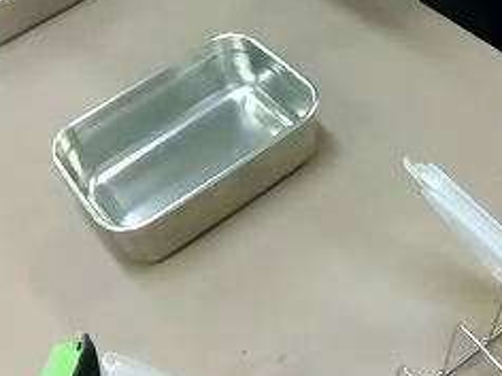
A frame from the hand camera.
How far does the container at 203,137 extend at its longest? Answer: 0.191 metres
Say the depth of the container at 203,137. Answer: 0.624 metres
